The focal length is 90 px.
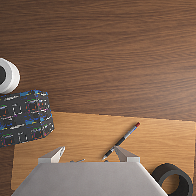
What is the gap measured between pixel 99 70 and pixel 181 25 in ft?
0.921

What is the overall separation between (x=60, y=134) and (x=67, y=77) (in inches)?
6.11

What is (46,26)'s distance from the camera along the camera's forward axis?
237 mm

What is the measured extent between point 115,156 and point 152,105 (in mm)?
178

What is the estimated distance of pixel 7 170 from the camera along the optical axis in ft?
0.689

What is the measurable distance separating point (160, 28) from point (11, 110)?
436mm

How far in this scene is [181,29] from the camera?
295 millimetres

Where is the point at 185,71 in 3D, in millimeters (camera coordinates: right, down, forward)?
(253, -77, 292)

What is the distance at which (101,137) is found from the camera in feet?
0.814

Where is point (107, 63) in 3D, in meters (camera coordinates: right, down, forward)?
(0.023, -0.097, 0.258)

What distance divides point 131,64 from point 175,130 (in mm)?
229

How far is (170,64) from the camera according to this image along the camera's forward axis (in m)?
0.286

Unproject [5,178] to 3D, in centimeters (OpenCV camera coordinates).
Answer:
(-24.0, 20.6, 20.8)

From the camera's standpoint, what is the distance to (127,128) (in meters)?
0.260

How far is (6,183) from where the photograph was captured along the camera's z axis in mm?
208

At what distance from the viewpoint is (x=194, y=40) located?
0.300 m

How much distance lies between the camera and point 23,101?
167 millimetres
